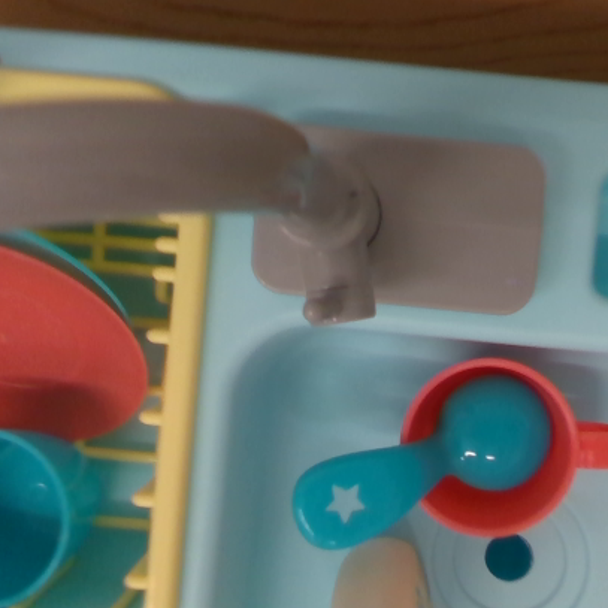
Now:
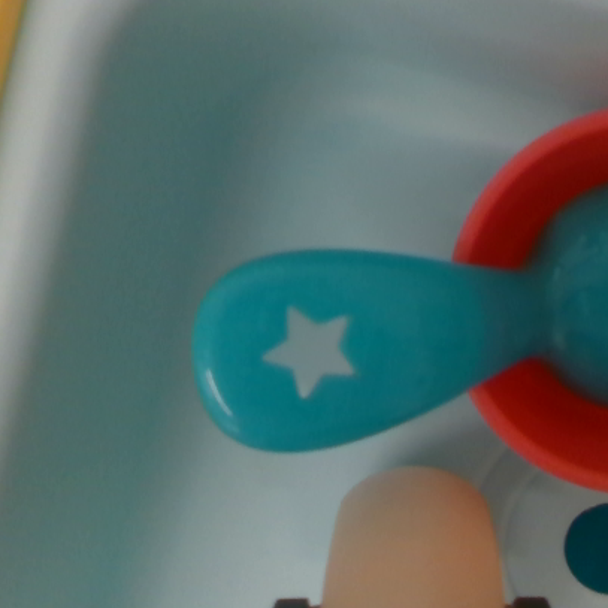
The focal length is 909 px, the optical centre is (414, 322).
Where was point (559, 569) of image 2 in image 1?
[485, 573]
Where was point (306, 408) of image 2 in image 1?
[347, 527]
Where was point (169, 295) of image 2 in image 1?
[259, 470]
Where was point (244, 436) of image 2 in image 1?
[322, 544]
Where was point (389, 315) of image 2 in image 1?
[376, 479]
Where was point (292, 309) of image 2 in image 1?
[334, 486]
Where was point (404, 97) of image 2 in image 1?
[361, 343]
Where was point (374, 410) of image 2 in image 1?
[376, 522]
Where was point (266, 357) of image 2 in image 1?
[326, 509]
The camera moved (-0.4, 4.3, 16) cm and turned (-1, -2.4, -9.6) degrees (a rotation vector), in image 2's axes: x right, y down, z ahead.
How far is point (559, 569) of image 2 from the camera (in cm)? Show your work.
Same point in image 1: (485, 573)
Lens distortion: small
Corrected for the turn = (485, 573) rotated by (1, 2.4, 9.6) degrees = (481, 568)
Shift in x = 481 − 559 = -78 px
Pixels from centre = 481 − 414 = 67 px
Depth = (focal length × move right − pixels from centre × move ahead) ÷ shift = (909 × (-0.4) − 67 × 16) ÷ (-78) = (-363.6 − 1072) ÷ (-78) = -1435.6 ÷ (-78) = 18.4 cm
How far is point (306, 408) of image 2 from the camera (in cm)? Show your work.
Same point in image 1: (347, 527)
Lens distortion: small
Corrected for the turn = (347, 527) rotated by (1, 2.4, 9.6) degrees = (354, 499)
Shift in y = 499 − 408 = 91 px
Pixels from centre = 499 − 322 = 177 px
Depth = (focal length × move down − pixels from centre × move ahead) ÷ shift = (909 × 4.3 − 177 × 16) ÷ 91 = (3908.7 − 2832) ÷ 91 = 1076.7 ÷ 91 = 11.8 cm
